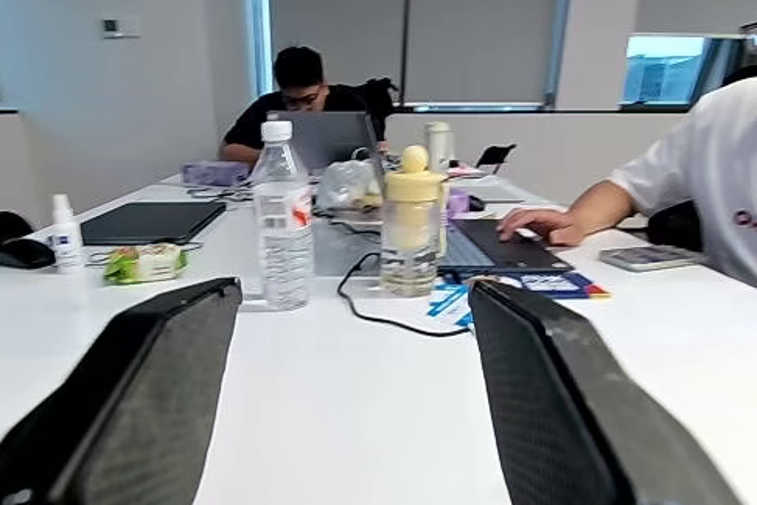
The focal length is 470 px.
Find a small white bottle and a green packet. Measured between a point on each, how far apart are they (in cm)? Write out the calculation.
Small white bottle: at (66, 230), depth ≈ 70.8 cm
Green packet: at (136, 264), depth ≈ 68.0 cm
Offset across the image ≈ 12.9 cm
Depth offset = 70.8 − 68.0 = 2.8 cm
Total distance = √(offset across the image² + depth offset²) = √(12.9² + 2.8²) = 13.2 cm
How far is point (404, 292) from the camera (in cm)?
64.7
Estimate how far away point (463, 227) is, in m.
0.990
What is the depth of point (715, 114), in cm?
85.3
